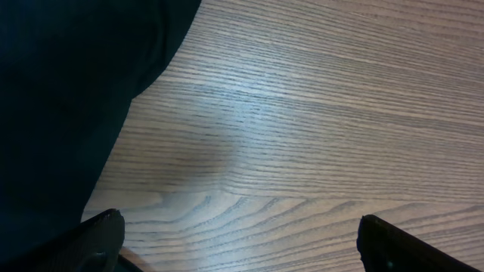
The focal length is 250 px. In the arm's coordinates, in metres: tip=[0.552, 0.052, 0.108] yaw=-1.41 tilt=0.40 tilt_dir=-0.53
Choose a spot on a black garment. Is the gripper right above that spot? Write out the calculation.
Black garment: at (88, 49)
Going straight down, the gripper lands at: (206, 157)
Offset right in the picture: about -0.078 m
Offset up in the picture: about 0.080 m
Picture right, in the arm's axes = (cos(yaw), sin(yaw)) = (cos(-1.41), sin(-1.41)) = (0.160, -0.987)
Picture up, in the arm's axes = (-sin(yaw), cos(yaw)) = (0.987, 0.160)
Move = offset right * picture right + offset up * picture up = -0.078 * (0.160, -0.987) + 0.080 * (0.987, 0.160) = (0.066, 0.090) m
Goal = tip + move = (0.552, 0.052) + (0.066, 0.090) = (0.618, 0.142) m
Length of the move = sqrt(0.066^2 + 0.090^2) = 0.112 m
Lined up (within 0.02 m)? 0.112 >= 0.02, so no
